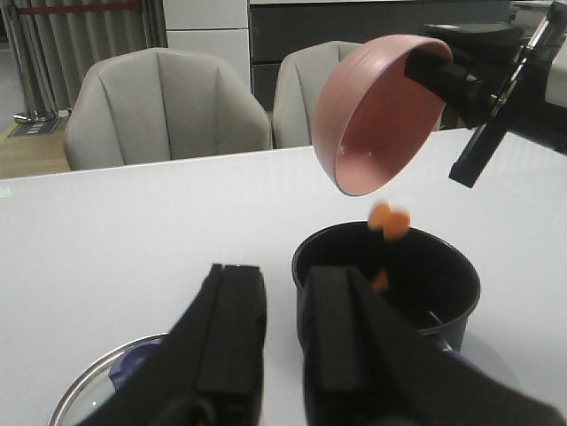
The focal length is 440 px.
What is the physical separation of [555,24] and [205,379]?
32.8 centimetres

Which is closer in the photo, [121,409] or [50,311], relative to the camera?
[121,409]

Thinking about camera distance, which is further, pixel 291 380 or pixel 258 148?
pixel 258 148

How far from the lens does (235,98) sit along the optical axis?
1075 millimetres

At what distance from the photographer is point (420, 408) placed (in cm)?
6.5

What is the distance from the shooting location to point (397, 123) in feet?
1.258

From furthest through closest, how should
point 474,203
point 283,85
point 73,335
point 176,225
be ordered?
1. point 283,85
2. point 474,203
3. point 176,225
4. point 73,335

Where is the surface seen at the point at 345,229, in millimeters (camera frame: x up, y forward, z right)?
(-37, 477, 67)

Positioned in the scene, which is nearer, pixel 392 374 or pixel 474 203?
pixel 392 374

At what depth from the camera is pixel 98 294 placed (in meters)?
0.516

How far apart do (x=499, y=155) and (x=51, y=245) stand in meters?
0.815

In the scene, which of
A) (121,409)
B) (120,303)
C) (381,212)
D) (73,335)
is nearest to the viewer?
(121,409)

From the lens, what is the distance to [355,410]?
82mm

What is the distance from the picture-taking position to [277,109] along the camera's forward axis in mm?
1096

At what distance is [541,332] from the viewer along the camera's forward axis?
1.494 ft

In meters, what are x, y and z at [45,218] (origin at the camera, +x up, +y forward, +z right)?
(-0.036, 0.672, -0.363)

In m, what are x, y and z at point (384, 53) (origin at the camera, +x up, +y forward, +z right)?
(0.093, 0.291, 0.067)

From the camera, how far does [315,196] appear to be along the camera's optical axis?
734 millimetres

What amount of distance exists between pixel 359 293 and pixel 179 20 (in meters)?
2.884

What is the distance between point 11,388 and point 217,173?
488mm

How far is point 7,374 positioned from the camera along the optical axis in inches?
16.34

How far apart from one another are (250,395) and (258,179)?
725mm

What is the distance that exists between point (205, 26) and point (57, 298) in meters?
2.530
